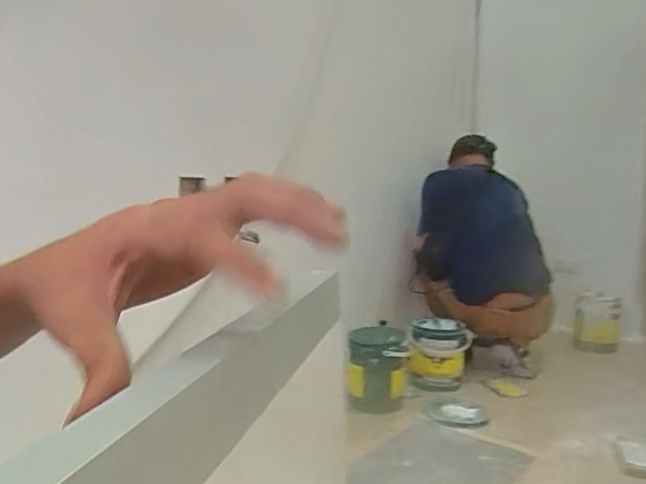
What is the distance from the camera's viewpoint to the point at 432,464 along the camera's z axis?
1.360 meters

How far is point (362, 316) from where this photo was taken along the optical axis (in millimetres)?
2107

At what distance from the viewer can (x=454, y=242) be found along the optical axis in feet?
7.015

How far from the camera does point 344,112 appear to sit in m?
1.465

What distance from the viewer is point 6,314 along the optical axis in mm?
329

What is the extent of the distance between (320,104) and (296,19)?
351 mm

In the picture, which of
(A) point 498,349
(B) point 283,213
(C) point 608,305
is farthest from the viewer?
(C) point 608,305

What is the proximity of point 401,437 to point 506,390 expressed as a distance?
0.560m

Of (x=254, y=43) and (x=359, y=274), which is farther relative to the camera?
(x=359, y=274)

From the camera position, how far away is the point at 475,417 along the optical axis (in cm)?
162.2

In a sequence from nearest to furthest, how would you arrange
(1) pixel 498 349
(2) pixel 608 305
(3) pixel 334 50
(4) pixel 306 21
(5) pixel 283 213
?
(5) pixel 283 213 → (4) pixel 306 21 → (3) pixel 334 50 → (1) pixel 498 349 → (2) pixel 608 305

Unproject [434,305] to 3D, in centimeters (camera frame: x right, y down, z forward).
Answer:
(41.8, 23.9, 208.0)

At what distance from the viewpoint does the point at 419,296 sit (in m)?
2.111

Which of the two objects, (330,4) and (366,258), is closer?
(330,4)

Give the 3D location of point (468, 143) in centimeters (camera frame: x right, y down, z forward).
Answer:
(66.8, -45.3, 255.0)

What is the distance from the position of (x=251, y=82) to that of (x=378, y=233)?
0.972 metres

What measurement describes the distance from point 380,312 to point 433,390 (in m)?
0.363

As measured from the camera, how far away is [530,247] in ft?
6.599

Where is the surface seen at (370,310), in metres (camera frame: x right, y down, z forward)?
(0.181, 0.262, 2.120)

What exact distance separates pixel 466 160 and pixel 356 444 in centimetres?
136.6

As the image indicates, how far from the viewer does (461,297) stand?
6.745ft

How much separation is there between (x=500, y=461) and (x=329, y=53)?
3.474ft

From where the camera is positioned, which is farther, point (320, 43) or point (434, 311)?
point (434, 311)
